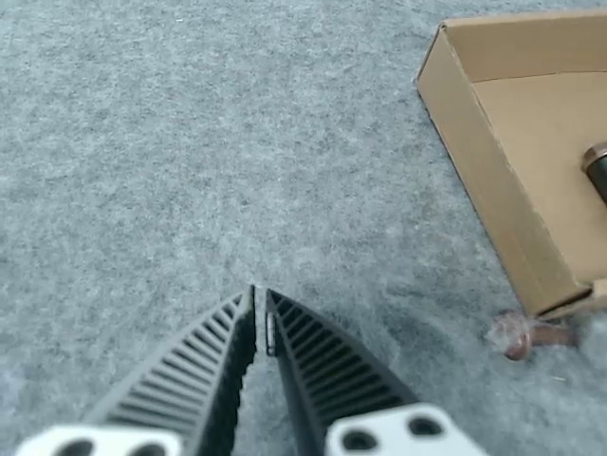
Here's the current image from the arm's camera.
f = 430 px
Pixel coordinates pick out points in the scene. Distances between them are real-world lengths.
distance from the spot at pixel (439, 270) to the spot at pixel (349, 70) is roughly 5 in
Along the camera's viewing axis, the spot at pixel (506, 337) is 7 in out.
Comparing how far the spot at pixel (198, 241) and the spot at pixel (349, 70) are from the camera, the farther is the spot at pixel (349, 70).
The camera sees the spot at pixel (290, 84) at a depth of 9 in.
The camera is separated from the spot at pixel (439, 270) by 7 in.
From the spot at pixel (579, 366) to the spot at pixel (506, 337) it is 1 in.
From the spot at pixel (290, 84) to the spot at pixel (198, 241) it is 4 in.
